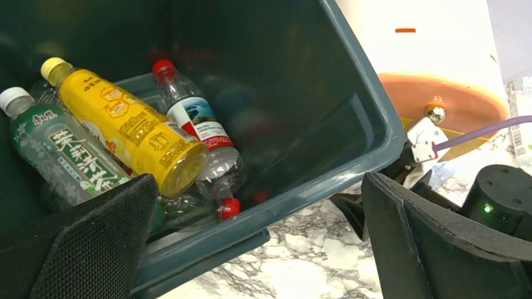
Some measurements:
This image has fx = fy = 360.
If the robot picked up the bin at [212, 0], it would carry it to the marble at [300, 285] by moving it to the right in the frame.
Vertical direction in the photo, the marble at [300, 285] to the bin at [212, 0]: up.
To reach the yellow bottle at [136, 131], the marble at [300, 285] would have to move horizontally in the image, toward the left.
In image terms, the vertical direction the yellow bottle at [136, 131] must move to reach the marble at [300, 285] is down.
